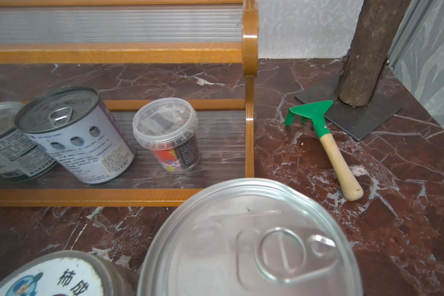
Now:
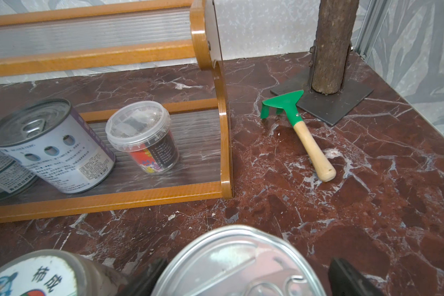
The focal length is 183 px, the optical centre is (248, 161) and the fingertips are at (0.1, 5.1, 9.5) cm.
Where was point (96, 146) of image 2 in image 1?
[119, 139]
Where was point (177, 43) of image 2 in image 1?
[224, 46]
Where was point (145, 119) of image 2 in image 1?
[172, 117]
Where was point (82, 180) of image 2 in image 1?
[102, 172]
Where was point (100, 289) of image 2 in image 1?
out of view
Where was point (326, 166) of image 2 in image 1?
[355, 185]
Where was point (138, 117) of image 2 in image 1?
[165, 113]
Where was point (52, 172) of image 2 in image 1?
[75, 161]
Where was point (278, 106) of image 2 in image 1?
[306, 115]
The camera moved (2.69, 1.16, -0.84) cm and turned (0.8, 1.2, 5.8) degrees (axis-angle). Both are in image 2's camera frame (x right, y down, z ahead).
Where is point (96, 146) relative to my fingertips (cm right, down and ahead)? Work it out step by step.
Match in image 1: (119, 139)
Lens distortion: small
With the camera's turn undone = (119, 139) rotated by (-0.8, -1.2, -5.8) degrees = (112, 155)
Disparity in x = 112 - 96 = 16 px
Pixels from centre = 112 - 248 = -136 px
Depth = (focal length * move right - pixels from centre * move ahead) / disparity = (183 * 2.69 - (-136) * (-0.84)) / 16 = (492.27 - 114.24) / 16 = 378.03 / 16 = 23.6 cm
Right of the camera: about -19.7 cm
Down from the camera: about -1.8 cm
Offset = (right, down, depth) - fingertips = (-19.7, -1.8, 23.6) - (0.1, 5.1, 9.5) = (-19.8, -6.9, 14.1) cm
Would closing now pinch that exact spot? no
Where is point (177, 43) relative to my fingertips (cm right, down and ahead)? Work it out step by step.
Match in image 1: (224, 46)
Lens distortion: small
With the camera's turn undone = (224, 46) rotated by (-0.8, -1.2, -5.8) degrees = (209, 52)
Disparity in x = 209 - 177 = 32 px
Pixels from centre = 209 - 248 = -39 px
Depth = (focal length * move right - pixels from centre * move ahead) / disparity = (183 * 2.69 - (-39) * (-0.84)) / 32 = (492.27 - 32.76) / 32 = 459.51 / 32 = 14.4 cm
Right of the camera: about -5.6 cm
Down from the camera: about -8.7 cm
Offset = (right, down, depth) - fingertips = (-5.6, -8.7, 14.4) - (0.1, 5.1, 9.5) = (-5.7, -13.8, 4.9) cm
Would closing now pinch that exact spot? no
